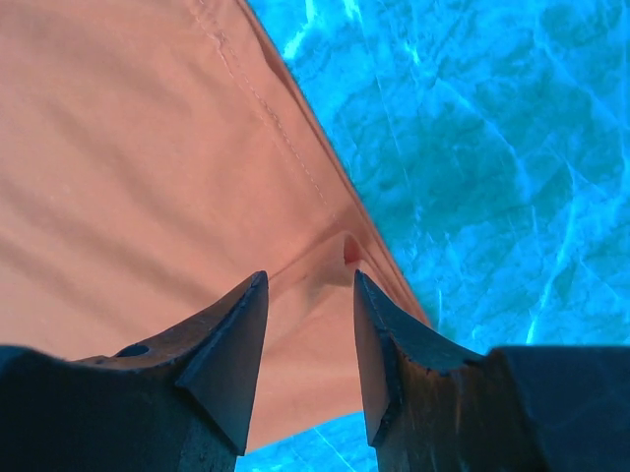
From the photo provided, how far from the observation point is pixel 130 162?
18.5cm

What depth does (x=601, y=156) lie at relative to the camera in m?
0.157

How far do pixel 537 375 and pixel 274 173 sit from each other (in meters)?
0.156

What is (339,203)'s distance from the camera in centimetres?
17.8

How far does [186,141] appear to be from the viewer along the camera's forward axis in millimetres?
178

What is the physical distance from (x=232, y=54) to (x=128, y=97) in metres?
0.054

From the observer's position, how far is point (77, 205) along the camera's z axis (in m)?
0.197

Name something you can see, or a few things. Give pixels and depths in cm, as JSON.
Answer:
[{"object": "hem", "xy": [375, 250], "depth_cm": 18.4}]

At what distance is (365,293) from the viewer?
119mm

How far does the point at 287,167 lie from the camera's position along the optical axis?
176 millimetres

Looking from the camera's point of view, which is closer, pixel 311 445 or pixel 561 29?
pixel 561 29

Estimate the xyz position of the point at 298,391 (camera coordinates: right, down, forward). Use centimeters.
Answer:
(-1.4, 8.9, 21.8)

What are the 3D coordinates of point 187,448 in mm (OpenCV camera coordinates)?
(-25, 39, 70)

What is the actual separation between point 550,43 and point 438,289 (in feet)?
0.367

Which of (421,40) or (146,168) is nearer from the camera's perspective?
(421,40)

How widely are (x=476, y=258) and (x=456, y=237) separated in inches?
0.56

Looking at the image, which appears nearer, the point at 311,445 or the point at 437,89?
the point at 437,89

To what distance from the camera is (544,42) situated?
14.6 cm
